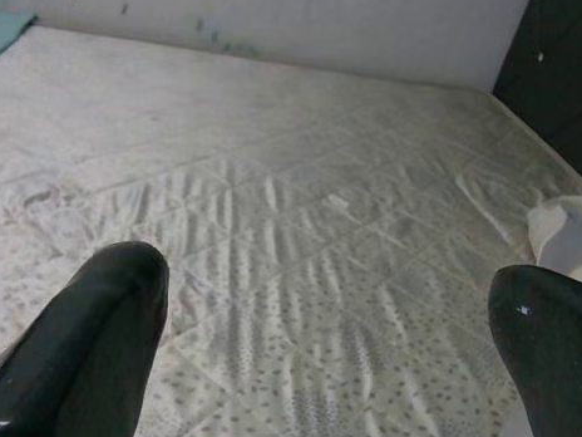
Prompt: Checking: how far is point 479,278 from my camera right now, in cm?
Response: 72.3 cm

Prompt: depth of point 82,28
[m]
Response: 1.219 m

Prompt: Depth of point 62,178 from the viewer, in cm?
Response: 73.2 cm

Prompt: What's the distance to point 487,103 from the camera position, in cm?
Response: 131.3 cm

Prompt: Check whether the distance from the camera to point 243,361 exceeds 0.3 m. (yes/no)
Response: yes

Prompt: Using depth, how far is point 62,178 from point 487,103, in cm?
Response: 104.1 cm

